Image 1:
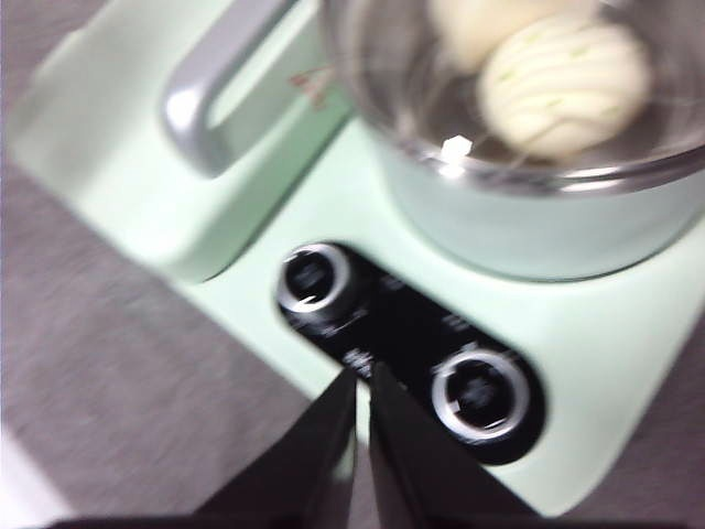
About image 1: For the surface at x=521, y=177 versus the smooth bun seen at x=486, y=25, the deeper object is the smooth bun seen at x=486, y=25.
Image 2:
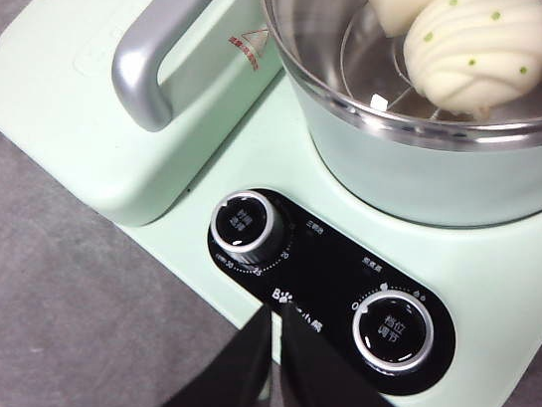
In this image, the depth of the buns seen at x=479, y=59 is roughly 17.4 centimeters.
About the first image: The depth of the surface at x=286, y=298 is 21.8 centimeters.
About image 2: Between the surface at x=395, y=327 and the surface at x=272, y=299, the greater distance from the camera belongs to the surface at x=272, y=299.
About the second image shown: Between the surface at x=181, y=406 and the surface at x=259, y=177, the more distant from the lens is the surface at x=259, y=177.
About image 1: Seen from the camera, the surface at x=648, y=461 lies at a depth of 23.0 centimeters.
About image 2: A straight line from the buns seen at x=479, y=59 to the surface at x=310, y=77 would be 7.0 centimeters long.
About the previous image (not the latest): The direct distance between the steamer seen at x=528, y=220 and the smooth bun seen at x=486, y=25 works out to 8.8 centimeters.
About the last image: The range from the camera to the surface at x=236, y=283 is 22.9 centimeters.
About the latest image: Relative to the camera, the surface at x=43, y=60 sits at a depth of 27.8 centimeters.
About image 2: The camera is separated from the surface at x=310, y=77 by 15.7 centimeters.
